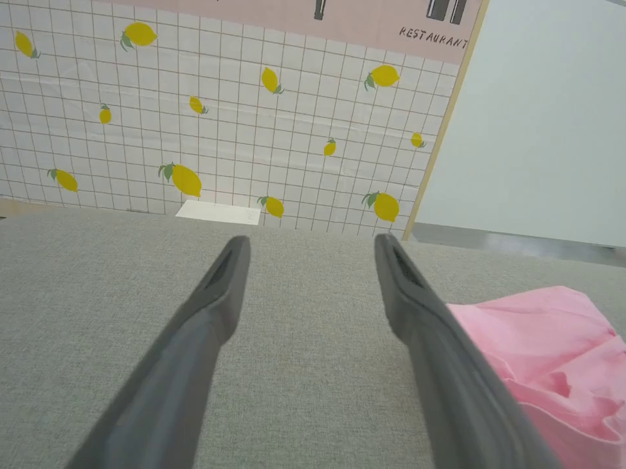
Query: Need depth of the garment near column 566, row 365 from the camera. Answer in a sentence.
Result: The garment near column 566, row 365 sits about 215 mm away.
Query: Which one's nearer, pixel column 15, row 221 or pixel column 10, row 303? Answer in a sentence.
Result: It's pixel column 10, row 303.
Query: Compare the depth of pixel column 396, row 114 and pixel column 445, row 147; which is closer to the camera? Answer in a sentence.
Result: That's pixel column 396, row 114.
